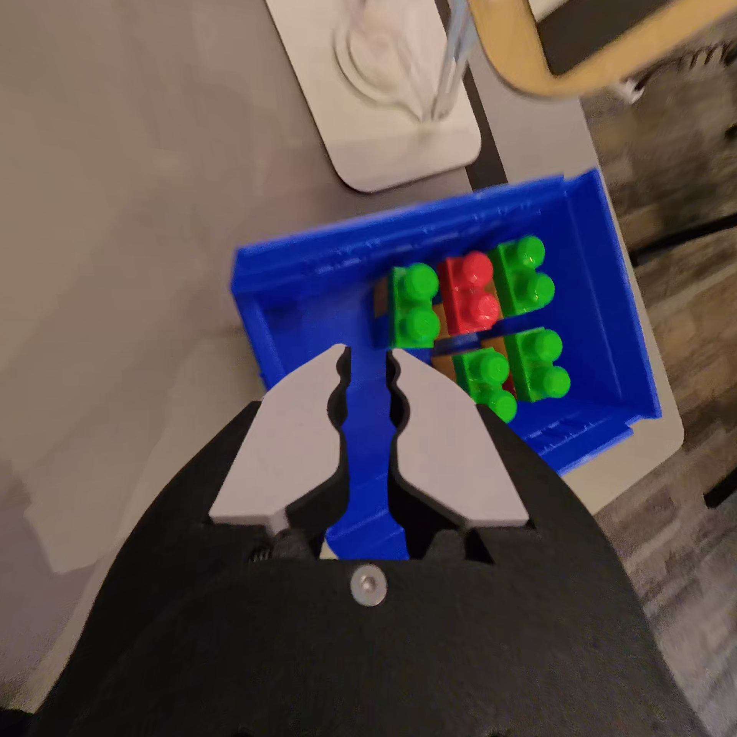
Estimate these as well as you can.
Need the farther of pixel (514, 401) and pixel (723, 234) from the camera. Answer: That's pixel (723, 234).
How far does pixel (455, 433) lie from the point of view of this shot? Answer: 84mm from the camera.
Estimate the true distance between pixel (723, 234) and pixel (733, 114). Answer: Roughly 650mm.
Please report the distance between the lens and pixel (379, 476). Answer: 296mm.
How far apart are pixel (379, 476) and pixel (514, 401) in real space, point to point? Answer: Around 140mm, point to point.
